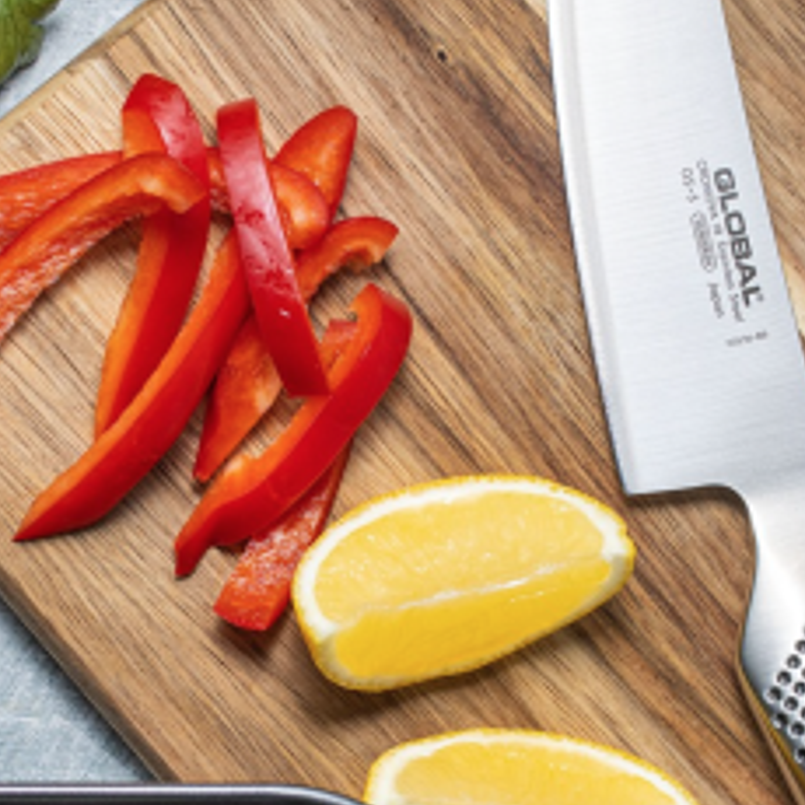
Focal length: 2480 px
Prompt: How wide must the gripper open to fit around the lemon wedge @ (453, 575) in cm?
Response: 3.5

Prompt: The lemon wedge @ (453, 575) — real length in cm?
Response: 6.2

